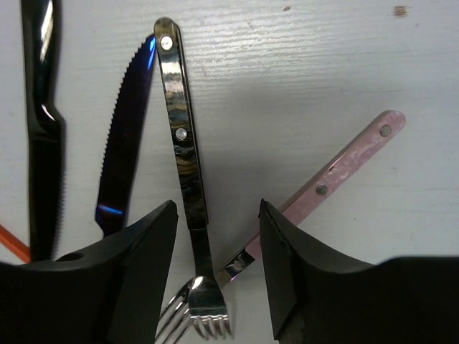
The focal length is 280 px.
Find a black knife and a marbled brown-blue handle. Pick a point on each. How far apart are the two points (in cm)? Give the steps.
Black knife: pixel (125, 135), depth ≈ 16.0 cm
Marbled brown-blue handle: pixel (169, 48), depth ≈ 14.1 cm
Gap across the image ≈ 5.1 cm
Depth gap = 16.0 − 14.1 = 1.9 cm
Straight-line distance = √(gap across the image² + depth gap²) = √(5.1² + 1.9²) = 5.4 cm
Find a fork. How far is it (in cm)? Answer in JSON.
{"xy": [389, 122], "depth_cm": 14.9}
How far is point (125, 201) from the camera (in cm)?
17.2
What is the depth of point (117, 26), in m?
0.143
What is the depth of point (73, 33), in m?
0.145
